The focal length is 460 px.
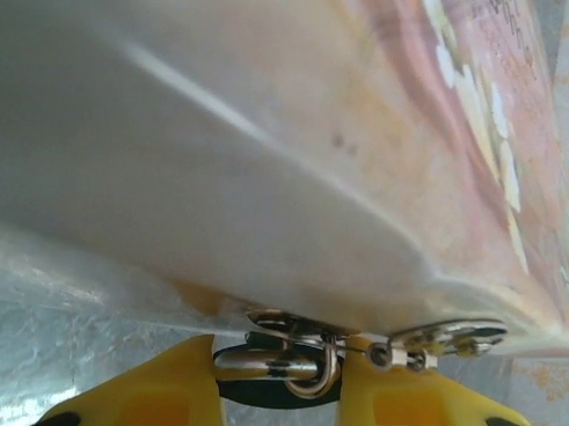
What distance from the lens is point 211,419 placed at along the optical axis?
63 millimetres

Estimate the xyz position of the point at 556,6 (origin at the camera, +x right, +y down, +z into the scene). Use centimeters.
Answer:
(33.3, -25.3, 54.9)

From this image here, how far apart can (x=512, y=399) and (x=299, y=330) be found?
71.5 centimetres

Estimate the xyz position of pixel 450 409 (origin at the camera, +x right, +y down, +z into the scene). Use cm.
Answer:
(2.3, 2.8, 6.6)

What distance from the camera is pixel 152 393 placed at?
69mm

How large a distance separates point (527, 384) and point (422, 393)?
2.335 ft

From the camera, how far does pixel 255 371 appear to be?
75 mm

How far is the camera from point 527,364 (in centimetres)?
66.5

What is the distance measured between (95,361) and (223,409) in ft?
0.369

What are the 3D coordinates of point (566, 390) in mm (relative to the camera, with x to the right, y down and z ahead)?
(384, 242, 633)

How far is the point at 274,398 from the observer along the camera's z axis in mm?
69

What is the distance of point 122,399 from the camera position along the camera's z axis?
6.7 centimetres

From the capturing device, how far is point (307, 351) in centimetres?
7.8

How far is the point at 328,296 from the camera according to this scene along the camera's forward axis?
67mm

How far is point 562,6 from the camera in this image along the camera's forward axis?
56.9 cm

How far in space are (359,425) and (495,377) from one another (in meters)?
0.580
